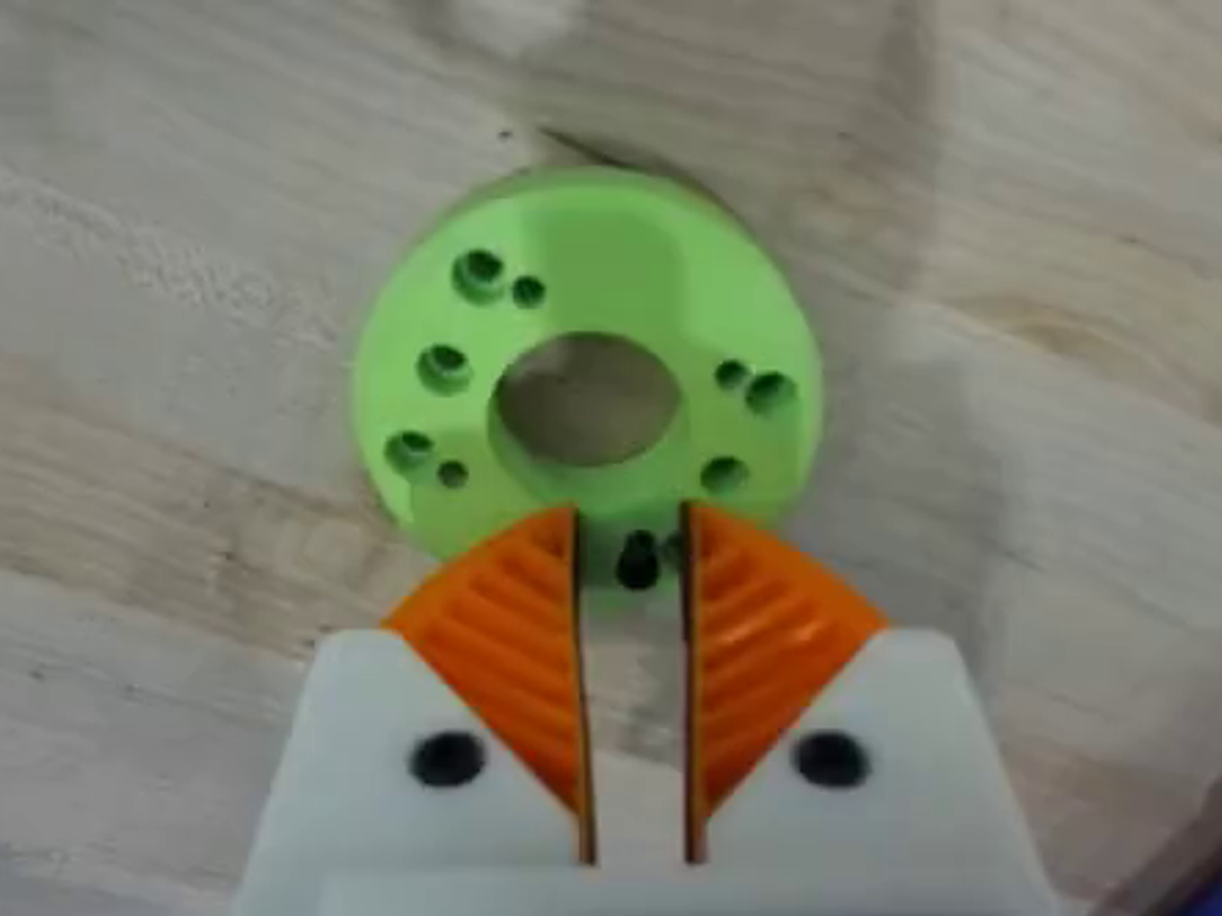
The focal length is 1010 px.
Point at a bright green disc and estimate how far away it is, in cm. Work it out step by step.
Location: (580, 249)
Opposite edges: (369, 327), (821, 426)
Span in the image = sqrt((821 - 369)^2 + (426 - 327)^2) = 463 px
Actual span ≈ 8.5 cm
Depth = focal length * actual span / span in the image = 1010 * 8.5 / 463 = 18.5 cm
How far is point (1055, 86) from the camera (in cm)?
18.1
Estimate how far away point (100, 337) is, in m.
0.200
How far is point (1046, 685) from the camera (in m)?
0.251
